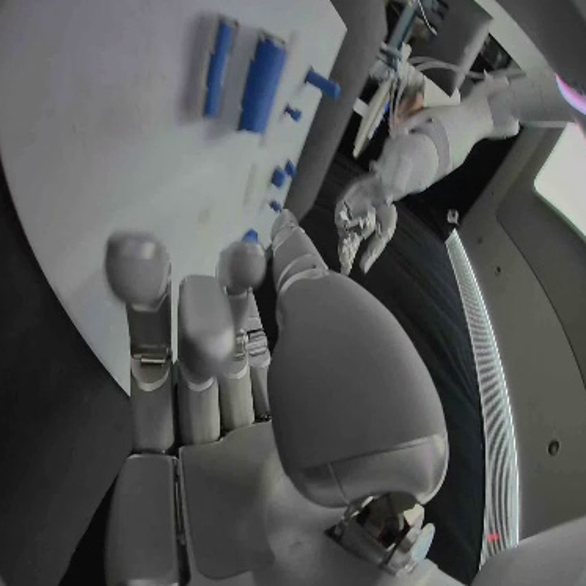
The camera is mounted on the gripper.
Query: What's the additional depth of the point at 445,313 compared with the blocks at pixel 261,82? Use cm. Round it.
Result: 150
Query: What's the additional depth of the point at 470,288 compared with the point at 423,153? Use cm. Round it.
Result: 160
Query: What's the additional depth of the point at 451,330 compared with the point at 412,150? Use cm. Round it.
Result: 124
